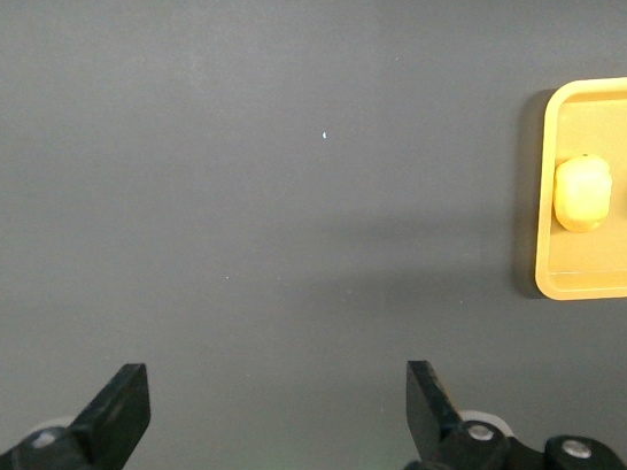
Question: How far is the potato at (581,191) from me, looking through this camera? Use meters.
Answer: Around 0.501 m.

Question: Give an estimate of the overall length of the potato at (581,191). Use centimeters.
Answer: Around 8.8 cm.

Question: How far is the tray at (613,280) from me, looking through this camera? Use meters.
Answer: Around 0.562 m.

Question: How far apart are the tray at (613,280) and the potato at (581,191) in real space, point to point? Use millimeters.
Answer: Around 148 mm.

